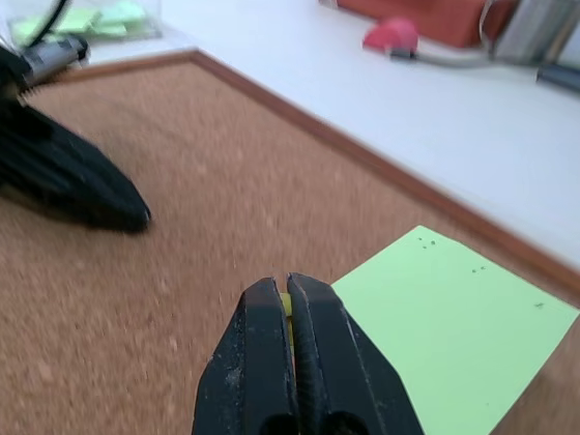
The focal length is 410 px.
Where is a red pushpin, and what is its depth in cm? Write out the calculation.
Position in the image: (395, 33)
Endpoints: (367, 33), (418, 35)
Span in pixels = sqrt((418 - 367)**2 + (35 - 33)**2) = 51 px
Real span ~ 5.3 cm
Depth = focal length * real span / span in pixels = 410 * 5.3 / 51 = 42.6 cm
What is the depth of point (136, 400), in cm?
12.5
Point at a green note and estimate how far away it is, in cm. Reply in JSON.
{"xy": [466, 331], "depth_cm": 13.0}
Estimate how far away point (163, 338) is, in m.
0.14
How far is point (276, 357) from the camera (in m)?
0.07
